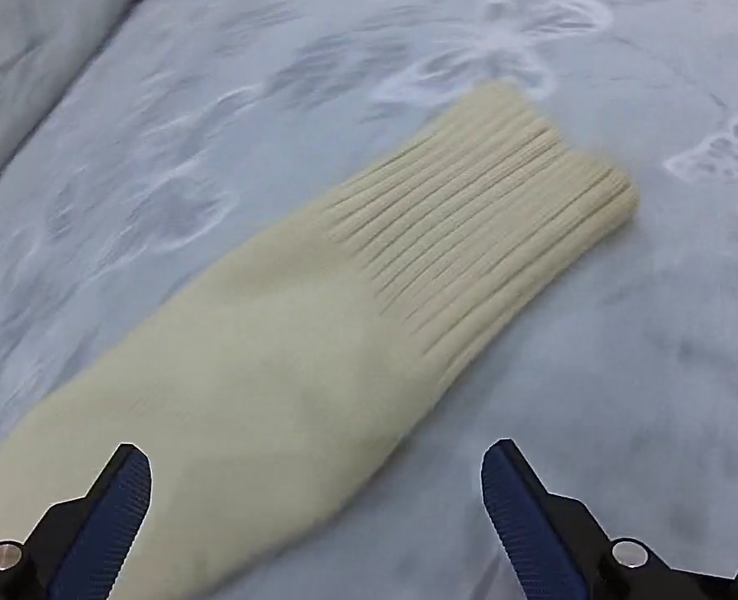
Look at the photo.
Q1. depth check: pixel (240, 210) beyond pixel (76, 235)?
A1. no

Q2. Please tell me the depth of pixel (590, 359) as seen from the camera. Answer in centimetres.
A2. 14.6

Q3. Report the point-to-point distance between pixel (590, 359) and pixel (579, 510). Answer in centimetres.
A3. 7.0

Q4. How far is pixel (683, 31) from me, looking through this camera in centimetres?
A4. 18.8

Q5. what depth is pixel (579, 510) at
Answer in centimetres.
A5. 8.5

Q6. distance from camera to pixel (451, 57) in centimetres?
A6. 24.6

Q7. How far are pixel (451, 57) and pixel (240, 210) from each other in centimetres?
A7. 13.8

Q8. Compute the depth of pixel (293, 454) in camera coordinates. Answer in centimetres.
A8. 17.5

